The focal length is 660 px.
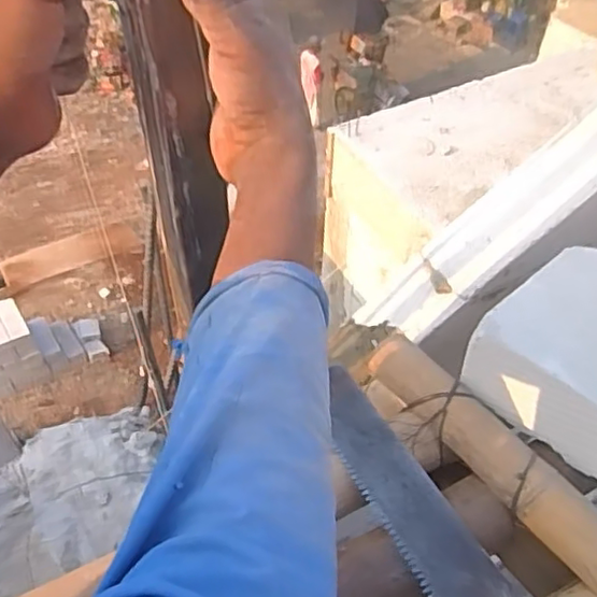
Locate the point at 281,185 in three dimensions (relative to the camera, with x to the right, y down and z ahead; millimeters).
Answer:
(-8, -58, 371)

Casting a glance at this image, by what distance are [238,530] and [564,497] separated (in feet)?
1.454

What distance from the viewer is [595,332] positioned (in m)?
0.631

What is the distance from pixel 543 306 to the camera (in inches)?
25.88

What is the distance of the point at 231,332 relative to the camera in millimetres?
316

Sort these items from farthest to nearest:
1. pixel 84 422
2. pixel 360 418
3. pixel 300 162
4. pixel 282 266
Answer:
pixel 84 422 > pixel 360 418 > pixel 300 162 > pixel 282 266

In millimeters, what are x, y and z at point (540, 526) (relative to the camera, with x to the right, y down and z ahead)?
(226, 211, 579)

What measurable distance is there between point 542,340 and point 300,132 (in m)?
0.369

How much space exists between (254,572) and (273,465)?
0.048 metres

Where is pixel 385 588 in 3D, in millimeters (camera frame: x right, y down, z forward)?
(78, 259, 557)

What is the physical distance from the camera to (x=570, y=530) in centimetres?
56.7

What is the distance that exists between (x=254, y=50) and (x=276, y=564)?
25.2 cm

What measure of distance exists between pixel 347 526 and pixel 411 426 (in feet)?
0.404

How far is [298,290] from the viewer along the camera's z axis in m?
0.335

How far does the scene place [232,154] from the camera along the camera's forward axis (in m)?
0.394

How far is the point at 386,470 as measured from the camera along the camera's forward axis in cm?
63.3

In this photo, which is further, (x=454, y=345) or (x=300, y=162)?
(x=454, y=345)

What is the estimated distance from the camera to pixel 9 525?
70.8 cm

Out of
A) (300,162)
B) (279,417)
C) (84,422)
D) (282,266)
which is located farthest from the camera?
(84,422)

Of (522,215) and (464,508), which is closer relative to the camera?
(464,508)

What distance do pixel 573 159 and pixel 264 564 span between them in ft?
2.480

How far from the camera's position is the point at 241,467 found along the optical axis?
0.887 feet

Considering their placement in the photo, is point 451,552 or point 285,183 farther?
point 451,552
